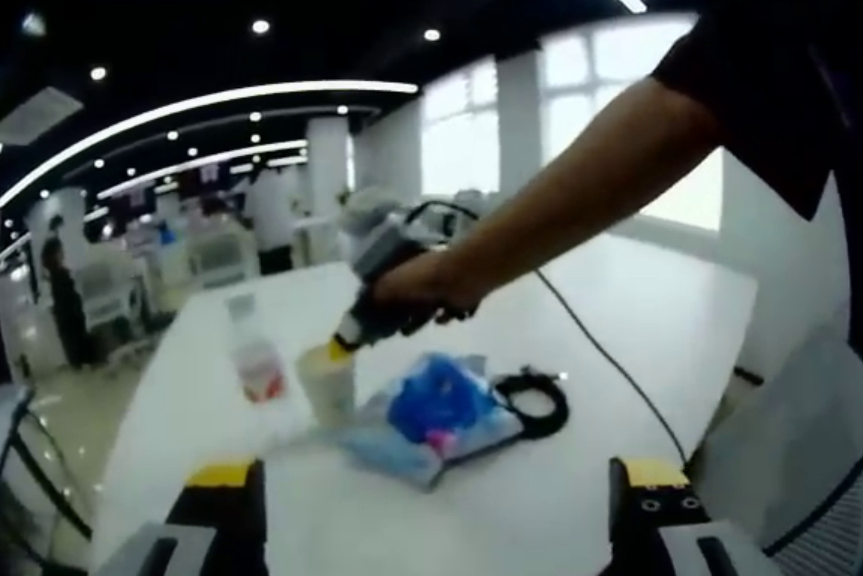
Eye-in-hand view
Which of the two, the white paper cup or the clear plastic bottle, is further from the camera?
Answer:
The white paper cup.
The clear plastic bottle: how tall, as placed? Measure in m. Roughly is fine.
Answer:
0.17 meters.
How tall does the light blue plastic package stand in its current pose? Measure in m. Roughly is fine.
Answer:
0.05 meters.
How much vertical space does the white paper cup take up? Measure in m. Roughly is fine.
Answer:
0.08 meters.
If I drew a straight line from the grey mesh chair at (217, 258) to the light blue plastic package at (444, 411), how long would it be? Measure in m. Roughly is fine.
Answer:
2.47 meters.
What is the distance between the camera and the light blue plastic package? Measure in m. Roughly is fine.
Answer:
0.34 meters.
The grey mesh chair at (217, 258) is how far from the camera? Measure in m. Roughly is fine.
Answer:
2.02 meters.
